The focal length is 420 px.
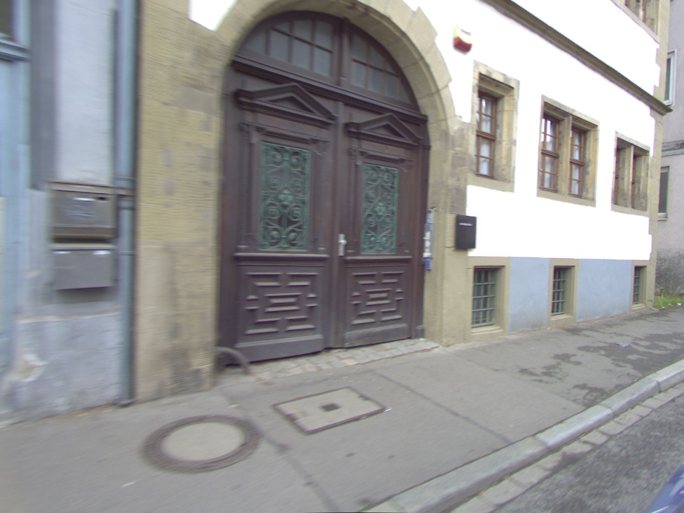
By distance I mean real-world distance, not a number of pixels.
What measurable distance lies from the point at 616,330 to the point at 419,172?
442cm

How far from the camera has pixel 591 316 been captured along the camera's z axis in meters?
7.80

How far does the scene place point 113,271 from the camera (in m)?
3.35

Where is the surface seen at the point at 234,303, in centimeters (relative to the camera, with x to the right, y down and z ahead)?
(-103, 43, 414)

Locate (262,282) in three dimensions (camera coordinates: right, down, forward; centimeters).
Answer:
(-79, 25, 426)

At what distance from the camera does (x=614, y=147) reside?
26.7ft

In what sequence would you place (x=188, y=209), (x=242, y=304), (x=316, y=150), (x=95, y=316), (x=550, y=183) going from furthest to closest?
1. (x=550, y=183)
2. (x=316, y=150)
3. (x=242, y=304)
4. (x=188, y=209)
5. (x=95, y=316)

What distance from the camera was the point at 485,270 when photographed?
20.7ft

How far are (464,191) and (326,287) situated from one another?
2.31 metres

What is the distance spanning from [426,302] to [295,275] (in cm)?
201

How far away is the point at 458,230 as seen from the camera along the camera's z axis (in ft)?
18.0

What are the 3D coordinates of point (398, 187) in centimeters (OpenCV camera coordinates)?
(72, -84, 536)

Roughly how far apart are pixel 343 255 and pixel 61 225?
2.71 m

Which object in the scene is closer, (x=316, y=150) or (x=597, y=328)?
(x=316, y=150)

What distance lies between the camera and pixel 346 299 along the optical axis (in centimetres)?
494

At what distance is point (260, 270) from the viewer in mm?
4240

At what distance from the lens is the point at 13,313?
3228 mm

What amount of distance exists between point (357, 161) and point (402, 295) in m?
1.74

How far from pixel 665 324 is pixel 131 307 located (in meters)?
8.89

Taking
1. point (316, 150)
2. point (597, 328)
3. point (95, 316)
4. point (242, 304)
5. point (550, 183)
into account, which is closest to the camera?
point (95, 316)

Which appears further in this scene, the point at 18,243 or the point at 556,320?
the point at 556,320

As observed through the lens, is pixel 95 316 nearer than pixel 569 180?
Yes

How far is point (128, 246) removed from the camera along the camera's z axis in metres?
3.31
